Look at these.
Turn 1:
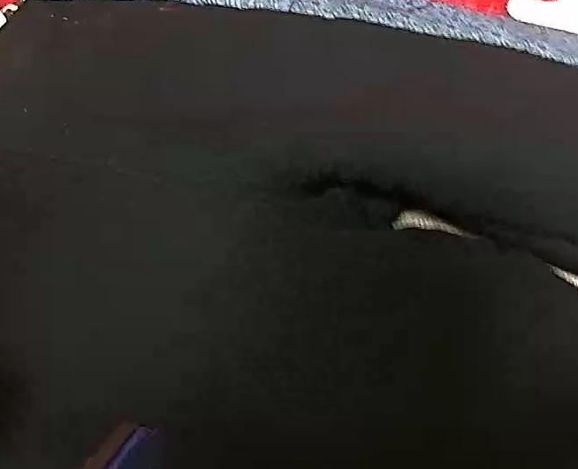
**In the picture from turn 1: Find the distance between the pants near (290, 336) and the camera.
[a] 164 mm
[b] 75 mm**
[a]

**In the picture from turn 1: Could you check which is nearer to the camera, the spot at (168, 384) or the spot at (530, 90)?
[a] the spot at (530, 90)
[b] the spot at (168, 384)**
[b]

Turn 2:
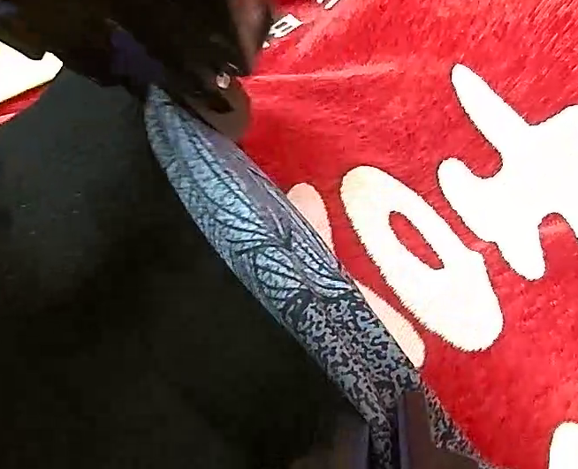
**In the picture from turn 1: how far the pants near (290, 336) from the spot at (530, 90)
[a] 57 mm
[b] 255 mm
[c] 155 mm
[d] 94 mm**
[c]

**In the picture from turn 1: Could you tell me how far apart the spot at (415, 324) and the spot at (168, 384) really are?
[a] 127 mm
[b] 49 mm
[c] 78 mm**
[c]

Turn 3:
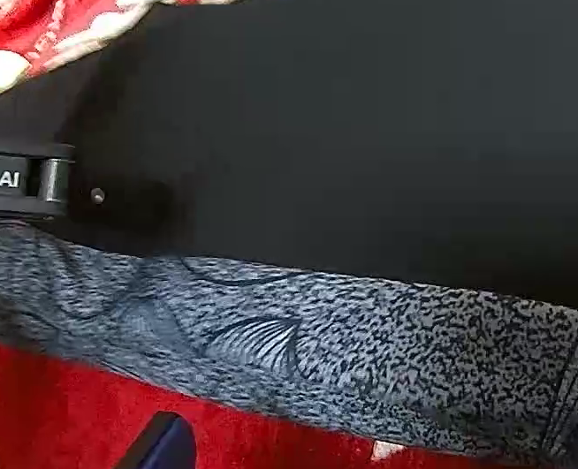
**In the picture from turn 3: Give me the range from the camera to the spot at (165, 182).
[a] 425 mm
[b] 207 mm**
[b]

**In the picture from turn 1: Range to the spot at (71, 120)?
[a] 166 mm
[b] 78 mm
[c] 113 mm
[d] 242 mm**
[d]

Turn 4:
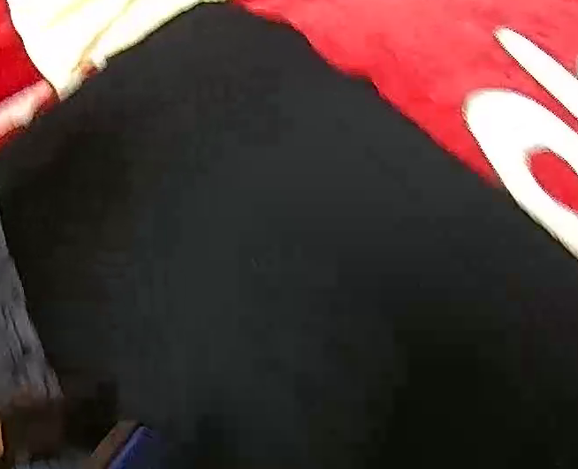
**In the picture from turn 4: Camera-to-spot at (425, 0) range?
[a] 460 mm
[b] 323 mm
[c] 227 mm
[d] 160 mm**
[b]

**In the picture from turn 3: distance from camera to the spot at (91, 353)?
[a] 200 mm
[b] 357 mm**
[a]

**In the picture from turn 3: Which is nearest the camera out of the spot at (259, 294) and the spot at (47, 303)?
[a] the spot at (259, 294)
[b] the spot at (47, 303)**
[a]

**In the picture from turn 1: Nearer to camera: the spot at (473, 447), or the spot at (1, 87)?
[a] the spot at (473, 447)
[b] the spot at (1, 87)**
[a]

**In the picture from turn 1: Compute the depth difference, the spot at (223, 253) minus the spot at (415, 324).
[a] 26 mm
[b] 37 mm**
[a]

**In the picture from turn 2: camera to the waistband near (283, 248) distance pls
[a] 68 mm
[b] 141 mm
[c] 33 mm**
[b]

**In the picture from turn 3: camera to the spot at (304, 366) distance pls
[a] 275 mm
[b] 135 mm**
[b]

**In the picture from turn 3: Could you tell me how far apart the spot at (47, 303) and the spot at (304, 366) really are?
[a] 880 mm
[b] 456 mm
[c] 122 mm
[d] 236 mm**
[c]

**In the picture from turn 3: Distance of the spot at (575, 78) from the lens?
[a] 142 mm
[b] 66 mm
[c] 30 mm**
[a]

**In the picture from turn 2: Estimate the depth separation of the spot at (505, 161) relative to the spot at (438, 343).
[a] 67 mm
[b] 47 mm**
[a]

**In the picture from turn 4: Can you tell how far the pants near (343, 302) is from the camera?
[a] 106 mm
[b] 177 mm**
[b]

